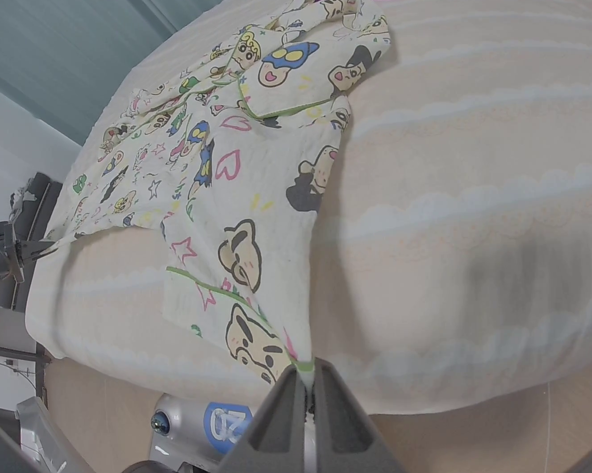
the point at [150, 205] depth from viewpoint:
204 mm
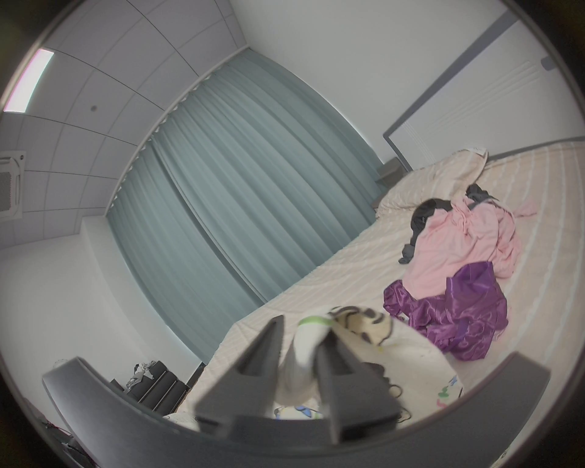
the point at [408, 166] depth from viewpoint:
967 mm
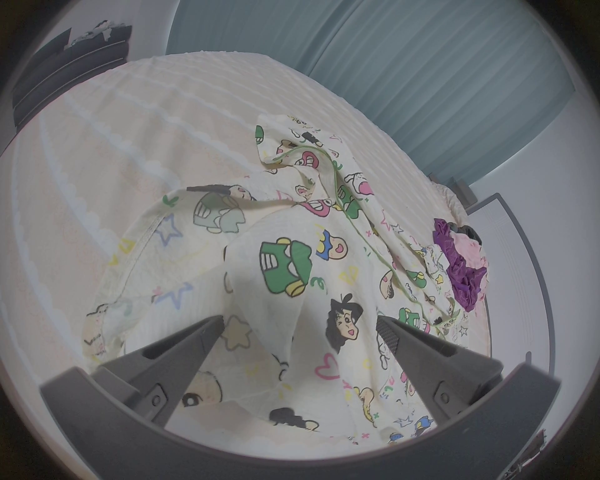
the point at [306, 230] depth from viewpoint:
157 mm
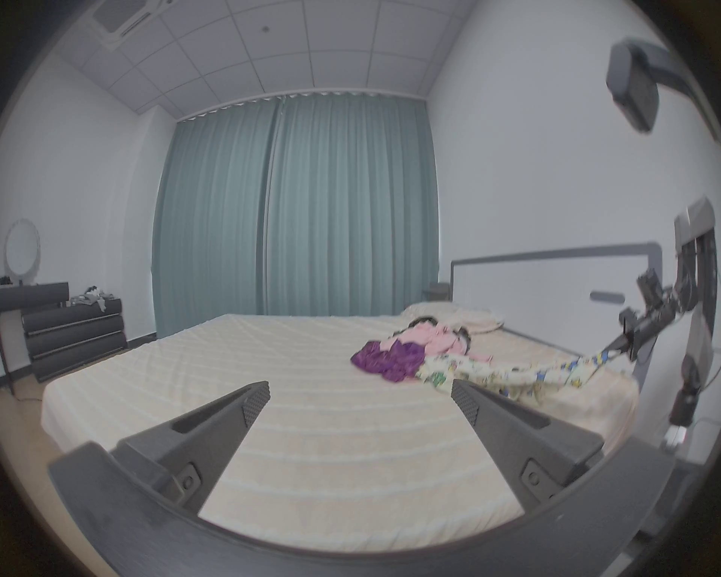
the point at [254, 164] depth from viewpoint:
1658 mm
